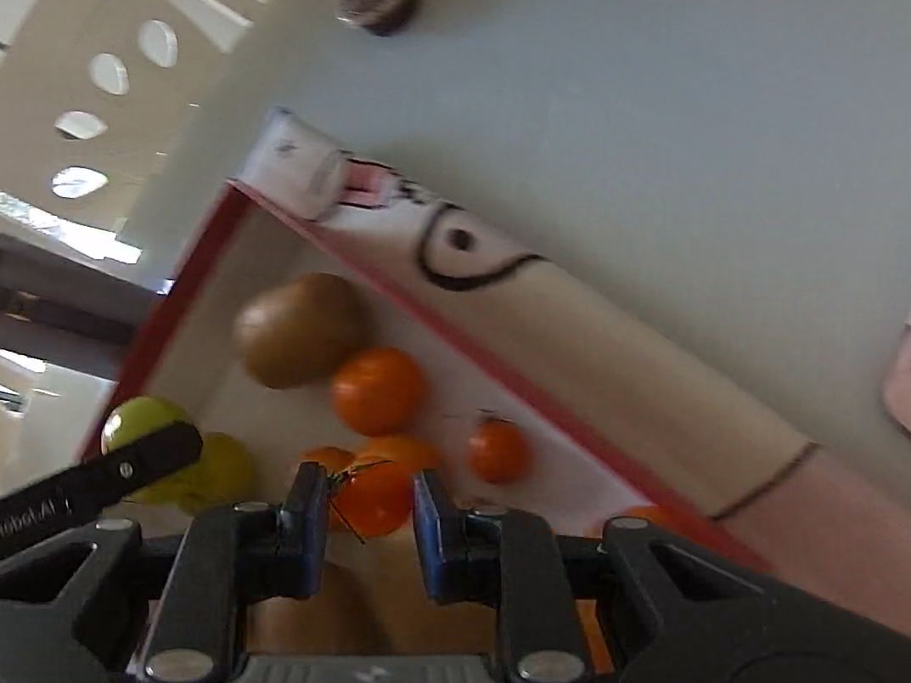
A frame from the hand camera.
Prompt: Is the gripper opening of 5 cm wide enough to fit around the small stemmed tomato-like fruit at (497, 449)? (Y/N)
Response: Y

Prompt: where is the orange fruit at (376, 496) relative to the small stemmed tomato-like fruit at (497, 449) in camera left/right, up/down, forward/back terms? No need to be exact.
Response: Left 5 cm, down 2 cm and forward 1 cm

